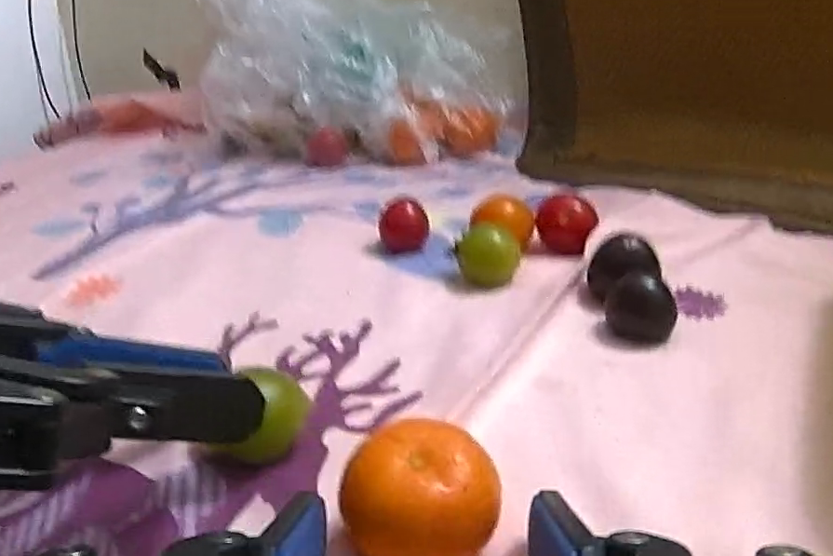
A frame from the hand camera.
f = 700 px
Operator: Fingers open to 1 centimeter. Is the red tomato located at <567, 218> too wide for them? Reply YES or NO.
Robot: YES
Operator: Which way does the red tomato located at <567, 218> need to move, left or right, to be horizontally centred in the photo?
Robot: left
